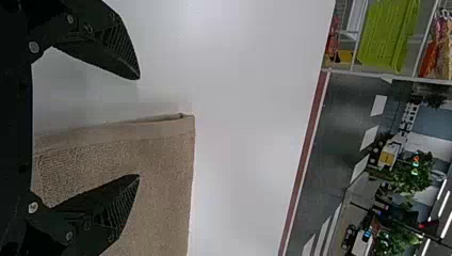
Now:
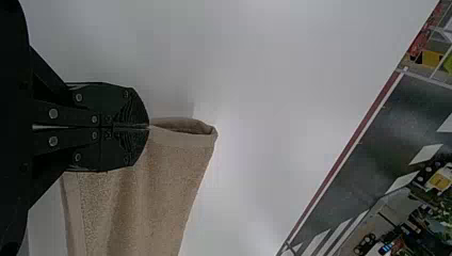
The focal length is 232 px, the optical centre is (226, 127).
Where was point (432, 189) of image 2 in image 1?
[384, 166]
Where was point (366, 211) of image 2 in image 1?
[340, 205]
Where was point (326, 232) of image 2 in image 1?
[312, 238]
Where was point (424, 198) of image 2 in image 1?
[381, 177]
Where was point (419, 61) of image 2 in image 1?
[337, 60]
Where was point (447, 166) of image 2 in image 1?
[388, 143]
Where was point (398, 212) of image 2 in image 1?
[365, 197]
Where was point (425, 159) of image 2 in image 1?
[370, 142]
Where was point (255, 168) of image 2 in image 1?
[221, 195]
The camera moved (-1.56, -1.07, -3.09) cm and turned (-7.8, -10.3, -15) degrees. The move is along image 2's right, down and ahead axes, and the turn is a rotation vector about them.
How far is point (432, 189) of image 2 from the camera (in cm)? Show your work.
Same point in image 1: (384, 166)
Lens distortion: small
With the camera's turn undone = (384, 166) rotated by (7.8, 10.3, 15) degrees = (434, 188)
Parallax in x = 434 − 432 = 2 px, too small to triangulate
Depth by eye ≈ 686.6 cm
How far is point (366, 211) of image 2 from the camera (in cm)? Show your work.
Same point in image 1: (340, 205)
Lens distortion: small
With the camera's turn undone = (340, 205) rotated by (7.8, 10.3, 15) degrees = (367, 211)
Parallax in x = 367 − 366 = 1 px, too small to triangulate
Depth by eye ≈ 570.7 cm
